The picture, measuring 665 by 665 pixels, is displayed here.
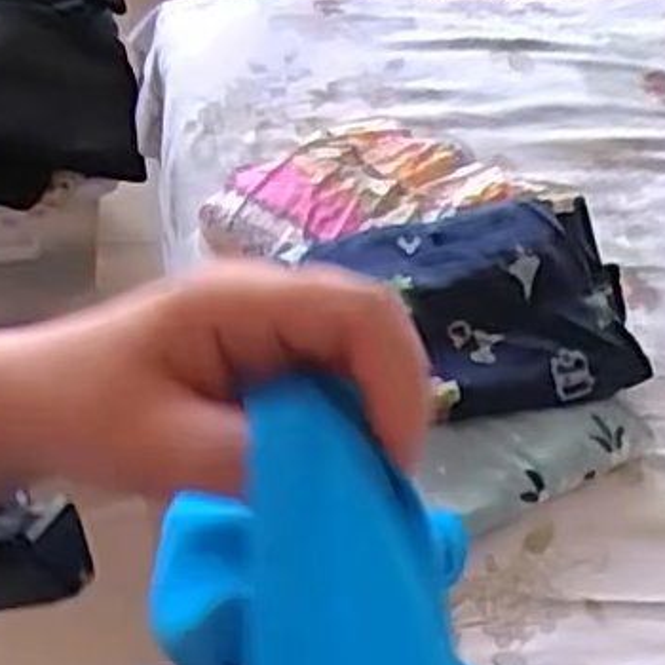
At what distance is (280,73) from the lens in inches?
40.45

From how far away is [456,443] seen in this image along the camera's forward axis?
71.5cm

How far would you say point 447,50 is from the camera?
3.539ft

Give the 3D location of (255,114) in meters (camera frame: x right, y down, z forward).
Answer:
(-0.066, -0.183, 0.991)

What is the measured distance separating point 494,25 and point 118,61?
1.424ft

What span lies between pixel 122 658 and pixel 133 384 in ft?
1.403

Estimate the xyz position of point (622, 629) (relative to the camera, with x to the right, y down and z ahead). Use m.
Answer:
(0.166, 0.172, 0.683)

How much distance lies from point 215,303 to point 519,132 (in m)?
0.779

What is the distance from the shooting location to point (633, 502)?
744mm

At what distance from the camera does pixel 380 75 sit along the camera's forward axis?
1.044 metres

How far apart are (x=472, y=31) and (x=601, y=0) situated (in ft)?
0.465

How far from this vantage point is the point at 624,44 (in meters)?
1.138

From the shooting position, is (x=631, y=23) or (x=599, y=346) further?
(x=631, y=23)

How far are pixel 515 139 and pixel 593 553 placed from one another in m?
0.423

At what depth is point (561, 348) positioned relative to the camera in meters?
0.759

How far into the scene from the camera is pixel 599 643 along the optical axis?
0.677m

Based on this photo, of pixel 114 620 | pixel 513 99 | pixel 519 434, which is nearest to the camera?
pixel 114 620

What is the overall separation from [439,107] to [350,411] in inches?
30.75

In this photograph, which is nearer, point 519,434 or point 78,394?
point 78,394

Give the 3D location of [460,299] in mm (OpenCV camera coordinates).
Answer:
(81, -21, 765)

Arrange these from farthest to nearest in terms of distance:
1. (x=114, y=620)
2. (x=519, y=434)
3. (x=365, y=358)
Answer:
(x=519, y=434)
(x=114, y=620)
(x=365, y=358)

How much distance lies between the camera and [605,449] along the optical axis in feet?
2.469

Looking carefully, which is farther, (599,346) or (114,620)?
(599,346)
